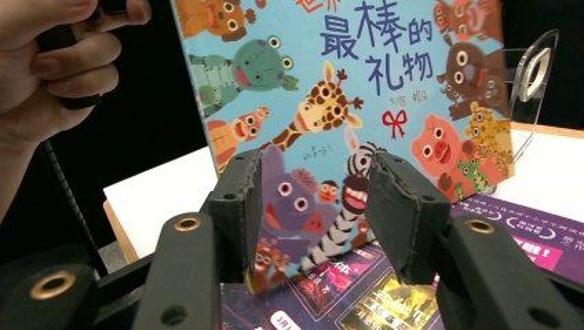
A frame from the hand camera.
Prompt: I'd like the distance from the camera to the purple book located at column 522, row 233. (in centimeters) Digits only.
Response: 21.2

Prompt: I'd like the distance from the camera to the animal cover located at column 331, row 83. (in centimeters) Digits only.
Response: 22.1

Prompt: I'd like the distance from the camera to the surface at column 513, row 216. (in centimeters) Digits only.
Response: 22.7

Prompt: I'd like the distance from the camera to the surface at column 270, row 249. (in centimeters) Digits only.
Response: 20.4

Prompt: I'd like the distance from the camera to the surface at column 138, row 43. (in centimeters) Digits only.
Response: 96.9

